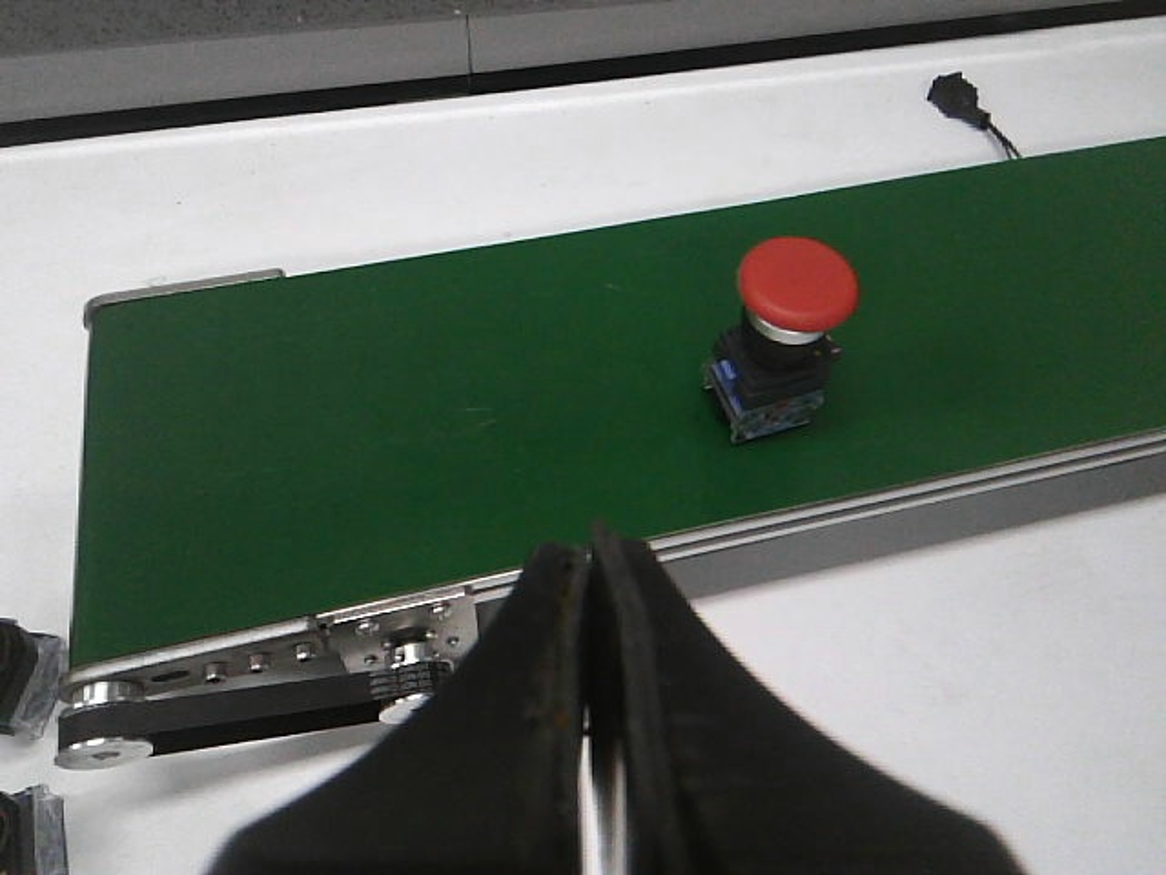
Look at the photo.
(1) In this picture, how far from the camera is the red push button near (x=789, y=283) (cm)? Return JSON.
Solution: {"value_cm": 27.8}
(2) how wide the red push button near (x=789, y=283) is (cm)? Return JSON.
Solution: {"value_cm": 3.6}
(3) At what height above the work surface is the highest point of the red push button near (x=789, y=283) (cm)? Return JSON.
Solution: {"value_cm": 14.7}
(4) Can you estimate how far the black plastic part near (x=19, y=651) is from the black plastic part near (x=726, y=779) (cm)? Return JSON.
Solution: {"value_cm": 33.8}
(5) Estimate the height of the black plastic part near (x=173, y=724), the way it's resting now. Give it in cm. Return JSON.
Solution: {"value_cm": 7.2}
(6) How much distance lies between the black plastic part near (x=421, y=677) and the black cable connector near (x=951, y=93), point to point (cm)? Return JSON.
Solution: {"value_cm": 45.5}
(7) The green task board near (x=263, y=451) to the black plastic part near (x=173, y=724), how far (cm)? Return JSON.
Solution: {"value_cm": 9.6}
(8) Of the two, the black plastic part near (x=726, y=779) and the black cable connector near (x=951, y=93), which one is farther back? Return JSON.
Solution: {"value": "black cable connector"}
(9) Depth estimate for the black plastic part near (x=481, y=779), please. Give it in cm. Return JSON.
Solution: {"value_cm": 6.6}
